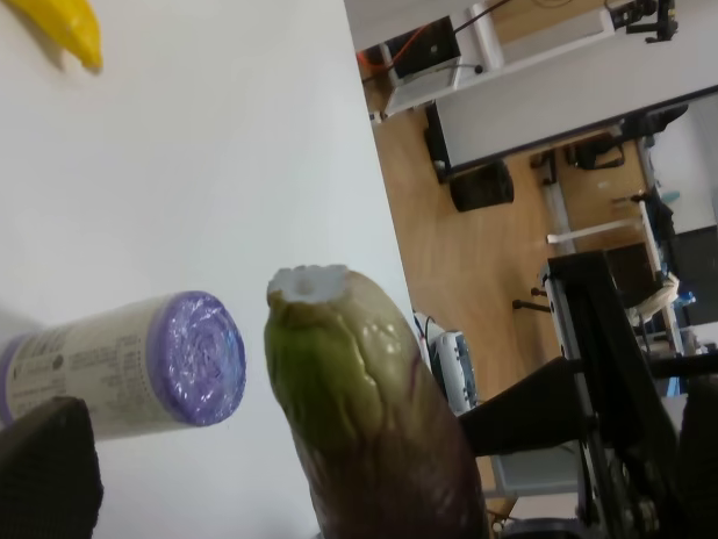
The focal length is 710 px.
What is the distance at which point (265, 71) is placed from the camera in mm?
695

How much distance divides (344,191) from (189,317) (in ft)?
1.572

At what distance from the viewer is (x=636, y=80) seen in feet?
13.015

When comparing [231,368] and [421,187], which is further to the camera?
[421,187]

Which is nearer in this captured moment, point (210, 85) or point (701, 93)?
point (210, 85)

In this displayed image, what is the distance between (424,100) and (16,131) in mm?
3264

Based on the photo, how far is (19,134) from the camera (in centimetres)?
41.6

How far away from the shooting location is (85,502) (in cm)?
11.6

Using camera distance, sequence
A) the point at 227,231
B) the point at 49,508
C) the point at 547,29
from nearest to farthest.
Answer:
the point at 49,508
the point at 227,231
the point at 547,29

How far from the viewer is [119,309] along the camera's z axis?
358 mm

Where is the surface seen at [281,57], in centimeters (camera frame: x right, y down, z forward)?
(-7.9, -21.8, 73.3)

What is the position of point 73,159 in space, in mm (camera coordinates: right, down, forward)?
(-178, -69, 449)

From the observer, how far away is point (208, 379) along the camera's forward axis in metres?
0.331

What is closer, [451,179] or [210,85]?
[210,85]

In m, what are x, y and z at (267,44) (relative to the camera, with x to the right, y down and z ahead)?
(-0.091, -0.224, 0.713)

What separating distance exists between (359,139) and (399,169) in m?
2.923

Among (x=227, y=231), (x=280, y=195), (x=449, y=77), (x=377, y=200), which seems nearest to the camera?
(x=227, y=231)

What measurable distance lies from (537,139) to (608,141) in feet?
4.276

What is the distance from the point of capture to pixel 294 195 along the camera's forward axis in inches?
27.09

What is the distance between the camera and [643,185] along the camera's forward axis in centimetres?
535.9

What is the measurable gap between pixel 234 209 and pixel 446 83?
3069 millimetres

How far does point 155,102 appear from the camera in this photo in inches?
20.99

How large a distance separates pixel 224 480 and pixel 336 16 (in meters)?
0.606
